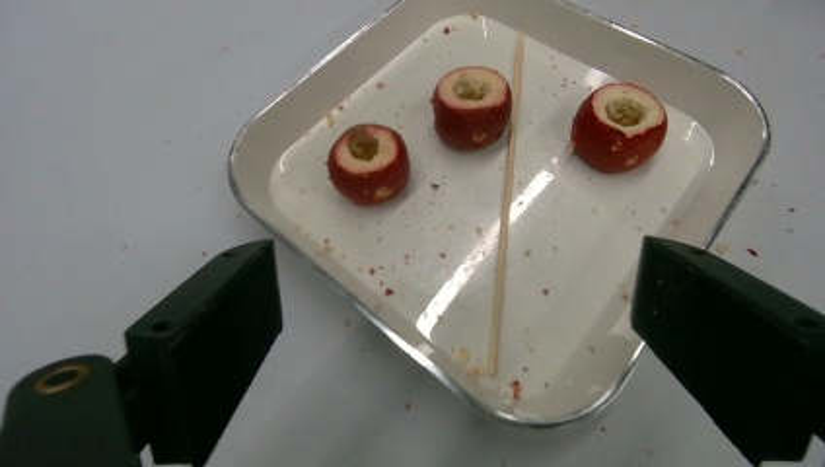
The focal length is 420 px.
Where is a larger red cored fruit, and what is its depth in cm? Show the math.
Location: (368, 162)
Edges: (327, 165), (409, 165)
Size in pixels = 409 - 327 = 82 px
Physical size ≈ 2.8 cm
Depth = focal length * physical size / size in pixels = 420 * 2.8 / 82 = 14.3 cm
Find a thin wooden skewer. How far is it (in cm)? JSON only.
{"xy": [520, 45], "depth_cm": 18.9}
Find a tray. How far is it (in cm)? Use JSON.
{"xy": [401, 253], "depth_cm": 14.7}
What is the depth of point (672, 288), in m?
0.08
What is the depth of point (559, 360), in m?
0.13
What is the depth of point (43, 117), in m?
0.19
